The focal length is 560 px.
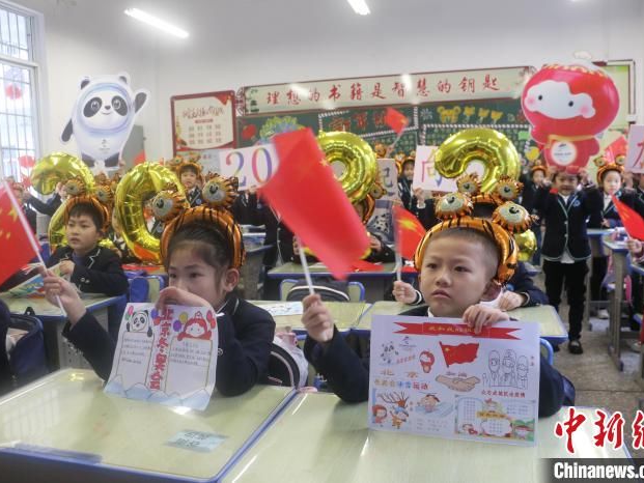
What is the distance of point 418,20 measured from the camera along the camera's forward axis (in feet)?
24.3

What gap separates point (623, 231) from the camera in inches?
162

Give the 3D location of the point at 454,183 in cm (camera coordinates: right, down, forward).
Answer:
(90, -39, 381)

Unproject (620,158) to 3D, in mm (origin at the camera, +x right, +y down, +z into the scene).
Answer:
(2710, -758, 5067)

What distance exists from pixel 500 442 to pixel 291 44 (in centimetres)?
766

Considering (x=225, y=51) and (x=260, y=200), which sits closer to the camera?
(x=260, y=200)

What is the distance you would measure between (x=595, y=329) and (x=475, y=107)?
3565mm

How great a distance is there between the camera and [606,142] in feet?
22.2

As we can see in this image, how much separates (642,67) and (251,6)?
519cm

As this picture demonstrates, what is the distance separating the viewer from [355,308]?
244 centimetres

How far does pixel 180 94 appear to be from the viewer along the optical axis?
333 inches

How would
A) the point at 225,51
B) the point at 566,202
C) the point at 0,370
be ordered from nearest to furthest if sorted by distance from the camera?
the point at 0,370
the point at 566,202
the point at 225,51

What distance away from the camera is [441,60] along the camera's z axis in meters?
7.32

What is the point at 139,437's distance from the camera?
1.05m

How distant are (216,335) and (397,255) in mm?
452

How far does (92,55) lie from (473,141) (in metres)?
6.00

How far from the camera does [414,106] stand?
7.32 meters

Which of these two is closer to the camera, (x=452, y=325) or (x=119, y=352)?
(x=452, y=325)

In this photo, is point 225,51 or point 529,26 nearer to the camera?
point 529,26

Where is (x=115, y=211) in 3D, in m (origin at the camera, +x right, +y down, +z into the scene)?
(-0.85, -0.12, 2.30)

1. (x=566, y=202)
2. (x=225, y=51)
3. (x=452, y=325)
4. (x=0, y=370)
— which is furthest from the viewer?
(x=225, y=51)

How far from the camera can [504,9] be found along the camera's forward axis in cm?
705

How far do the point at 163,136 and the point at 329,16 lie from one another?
10.0 ft
